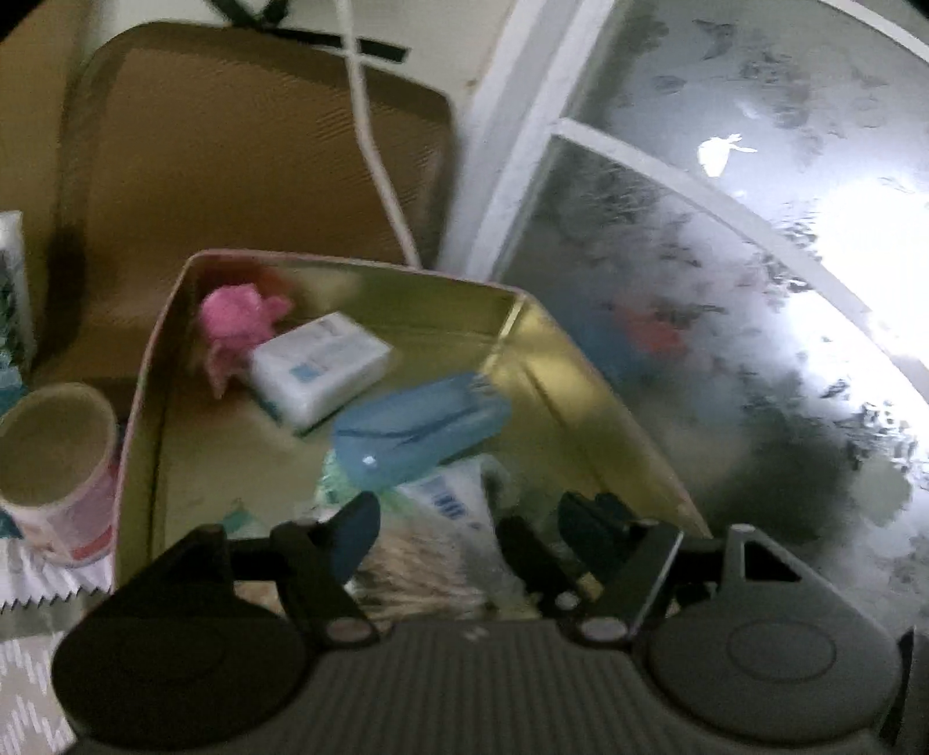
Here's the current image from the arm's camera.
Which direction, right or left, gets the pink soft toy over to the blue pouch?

right

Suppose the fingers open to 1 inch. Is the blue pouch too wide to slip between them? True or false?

true

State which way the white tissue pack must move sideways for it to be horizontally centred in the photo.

right

